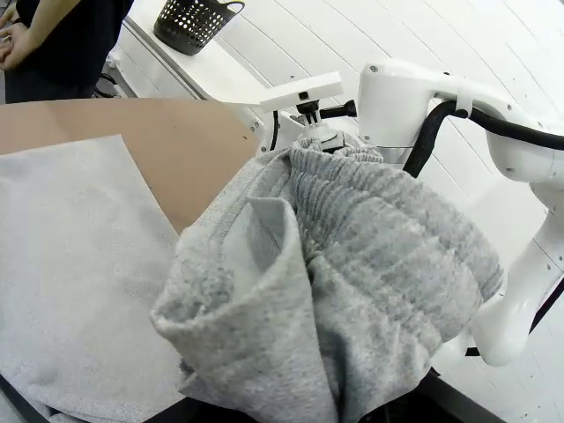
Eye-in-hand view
1. Estimate the camera's range to point <520, 287>. (in cm)
50.3
2. So how far away from us is point <77, 306> in this picture, in cm?
24.4
3. Which sits in front relative to the camera, point <520, 307> or point <104, 400>?
point <104, 400>
4. Please tell me the depth of point <482, 315> as seen from the camera. (in cm)
54.5
5. For the log: distance between point <521, 30> and point <520, 307>, in cm?
177.0
6. Which one is more in the foreground, point <73, 253> or point <521, 30>?
point <73, 253>
7. I need the actual distance from point <77, 306> to point <104, 400>, not the on-screen one. (in cm)
9.0
